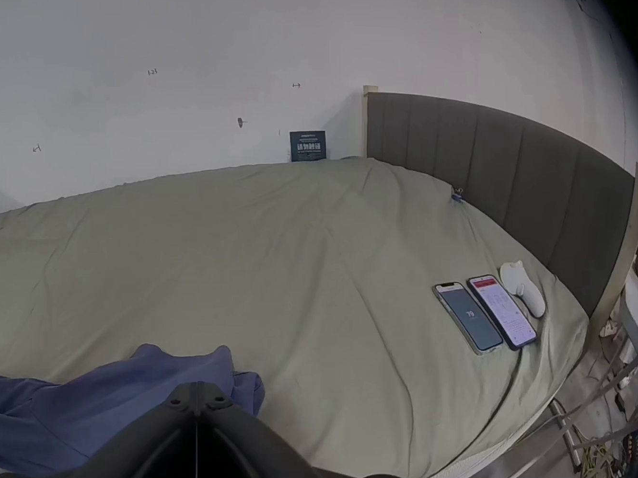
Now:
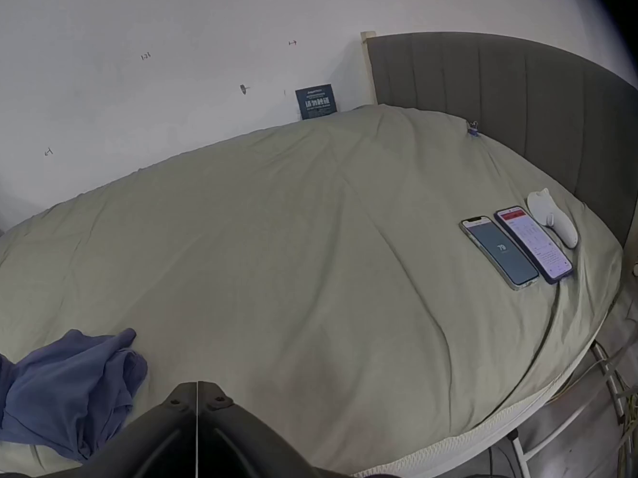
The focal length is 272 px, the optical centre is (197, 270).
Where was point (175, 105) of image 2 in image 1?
[171, 126]
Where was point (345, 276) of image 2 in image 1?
[321, 327]
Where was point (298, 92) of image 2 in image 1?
[292, 134]
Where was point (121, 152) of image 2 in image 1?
[109, 162]
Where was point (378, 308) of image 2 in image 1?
[349, 362]
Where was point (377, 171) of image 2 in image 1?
[360, 226]
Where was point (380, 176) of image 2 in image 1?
[362, 232]
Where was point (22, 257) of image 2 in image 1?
out of view
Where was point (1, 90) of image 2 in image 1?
[4, 76]
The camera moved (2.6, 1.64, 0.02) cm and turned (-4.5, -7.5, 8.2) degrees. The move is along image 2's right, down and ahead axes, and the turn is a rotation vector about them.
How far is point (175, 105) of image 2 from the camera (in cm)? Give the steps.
Match in image 1: (171, 126)
Lens distortion: too large to triangulate
Depth by eye ≈ 103.9 cm
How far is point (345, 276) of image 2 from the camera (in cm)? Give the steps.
Match in image 1: (321, 327)
Lens distortion: too large to triangulate
Depth by eye ≈ 30.1 cm
